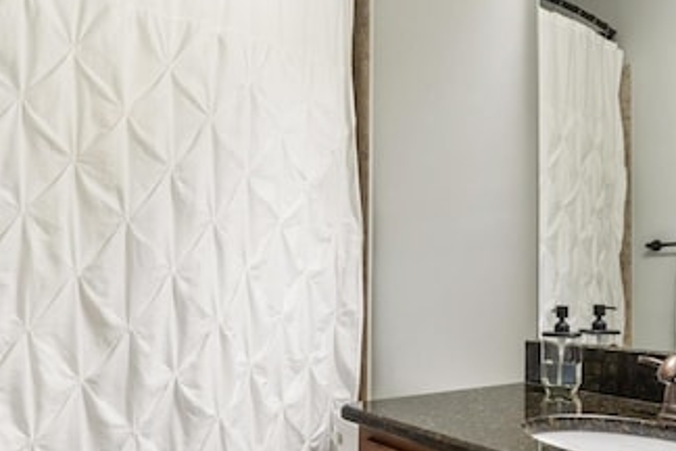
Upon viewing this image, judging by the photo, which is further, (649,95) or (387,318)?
(387,318)

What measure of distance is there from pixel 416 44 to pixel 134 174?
95 centimetres

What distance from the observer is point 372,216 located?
7.26 feet

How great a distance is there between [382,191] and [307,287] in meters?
0.43

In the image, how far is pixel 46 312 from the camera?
62.5 inches

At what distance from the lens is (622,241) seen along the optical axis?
4.78ft

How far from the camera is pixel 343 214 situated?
214cm

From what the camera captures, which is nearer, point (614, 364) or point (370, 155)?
point (614, 364)

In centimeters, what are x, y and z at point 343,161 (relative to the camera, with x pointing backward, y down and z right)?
(-217, -21, 2)

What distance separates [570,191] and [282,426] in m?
1.09

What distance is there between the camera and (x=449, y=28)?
1.93m

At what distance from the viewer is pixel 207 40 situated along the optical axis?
6.30 feet

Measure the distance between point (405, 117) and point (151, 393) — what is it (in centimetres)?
115

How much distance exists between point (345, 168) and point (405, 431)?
1237 millimetres

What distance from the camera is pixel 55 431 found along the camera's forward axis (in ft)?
5.11

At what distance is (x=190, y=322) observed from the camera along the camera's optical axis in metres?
1.78

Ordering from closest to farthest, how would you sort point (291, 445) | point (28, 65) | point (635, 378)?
point (635, 378) → point (28, 65) → point (291, 445)

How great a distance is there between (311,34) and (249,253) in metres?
0.77

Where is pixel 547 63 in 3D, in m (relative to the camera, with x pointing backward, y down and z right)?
(-1.67, -0.40, 0.53)

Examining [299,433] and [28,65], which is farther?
[299,433]

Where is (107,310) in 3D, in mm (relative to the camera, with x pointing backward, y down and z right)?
(-1659, 230, -614)

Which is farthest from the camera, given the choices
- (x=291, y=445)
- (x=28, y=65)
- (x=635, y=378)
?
(x=291, y=445)

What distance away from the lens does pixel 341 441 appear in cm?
199
